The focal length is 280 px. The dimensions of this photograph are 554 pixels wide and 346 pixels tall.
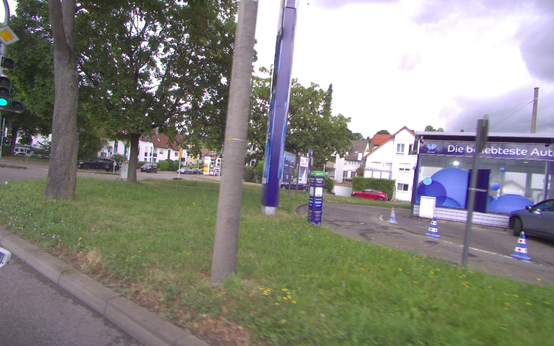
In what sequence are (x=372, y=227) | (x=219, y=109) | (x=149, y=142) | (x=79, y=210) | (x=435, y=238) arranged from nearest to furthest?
(x=79, y=210) < (x=435, y=238) < (x=372, y=227) < (x=219, y=109) < (x=149, y=142)

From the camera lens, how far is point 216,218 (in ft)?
24.0

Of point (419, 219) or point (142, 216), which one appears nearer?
point (142, 216)

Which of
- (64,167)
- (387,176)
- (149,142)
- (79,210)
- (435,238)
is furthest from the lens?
(149,142)

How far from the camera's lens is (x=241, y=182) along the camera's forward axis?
348cm

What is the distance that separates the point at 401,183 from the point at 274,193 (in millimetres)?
35942

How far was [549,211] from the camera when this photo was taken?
9714 millimetres

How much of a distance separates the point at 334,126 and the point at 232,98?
1872 centimetres

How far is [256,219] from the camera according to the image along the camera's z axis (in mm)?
7686

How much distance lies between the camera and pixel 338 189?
144 feet

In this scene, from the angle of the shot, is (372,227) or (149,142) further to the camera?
(149,142)

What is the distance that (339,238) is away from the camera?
6230mm

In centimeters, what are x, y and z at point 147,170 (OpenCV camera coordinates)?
(-2226, -168, 4865)

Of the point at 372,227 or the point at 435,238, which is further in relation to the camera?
the point at 372,227

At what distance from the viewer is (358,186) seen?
36085 millimetres

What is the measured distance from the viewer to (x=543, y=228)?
976 cm

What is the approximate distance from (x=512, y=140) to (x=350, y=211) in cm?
763

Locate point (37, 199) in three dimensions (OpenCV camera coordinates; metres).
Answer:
(-5.61, 0.43, 6.62)

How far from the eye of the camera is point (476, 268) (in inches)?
224

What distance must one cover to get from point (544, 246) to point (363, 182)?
26.5 meters

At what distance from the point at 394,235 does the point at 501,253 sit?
2645 mm

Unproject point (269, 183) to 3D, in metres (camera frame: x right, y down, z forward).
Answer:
(-0.25, 0.07, 8.82)

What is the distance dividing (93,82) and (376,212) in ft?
49.0
